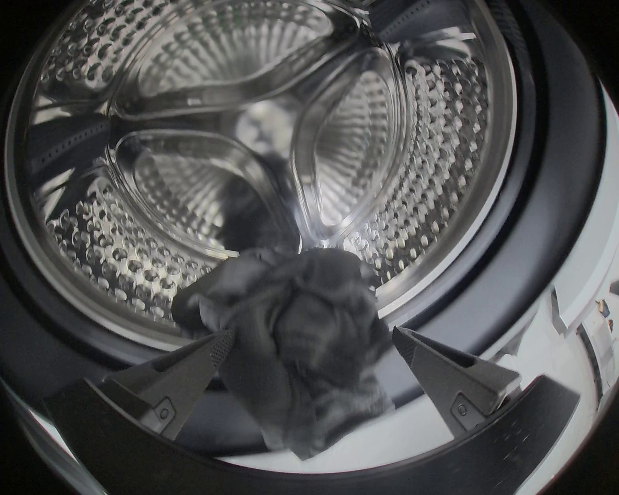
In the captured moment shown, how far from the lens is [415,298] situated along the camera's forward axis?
12.4cm

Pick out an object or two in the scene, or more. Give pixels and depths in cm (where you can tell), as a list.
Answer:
- perforated steel drum (194, 96)
- seal lip (445, 317): 10.0 cm

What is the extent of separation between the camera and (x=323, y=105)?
0.202m

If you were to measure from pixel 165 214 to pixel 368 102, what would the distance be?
0.407 m

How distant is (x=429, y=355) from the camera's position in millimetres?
59

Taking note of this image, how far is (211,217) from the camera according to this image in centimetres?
28.1

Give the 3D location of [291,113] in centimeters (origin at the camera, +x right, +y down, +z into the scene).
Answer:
(-2.5, -18.8, 19.5)

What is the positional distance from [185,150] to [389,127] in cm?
35.6

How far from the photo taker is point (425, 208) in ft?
0.748

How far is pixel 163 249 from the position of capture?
216 mm

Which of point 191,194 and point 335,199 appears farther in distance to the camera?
point 335,199

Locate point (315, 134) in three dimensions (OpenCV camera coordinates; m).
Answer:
(0.010, -0.170, 0.225)

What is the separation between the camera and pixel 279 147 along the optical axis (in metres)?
0.222

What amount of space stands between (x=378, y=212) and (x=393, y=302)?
0.220 m

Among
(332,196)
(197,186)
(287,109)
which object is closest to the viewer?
(287,109)

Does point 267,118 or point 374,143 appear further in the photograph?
point 374,143

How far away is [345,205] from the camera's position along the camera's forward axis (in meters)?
0.333

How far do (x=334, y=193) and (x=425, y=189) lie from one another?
161mm
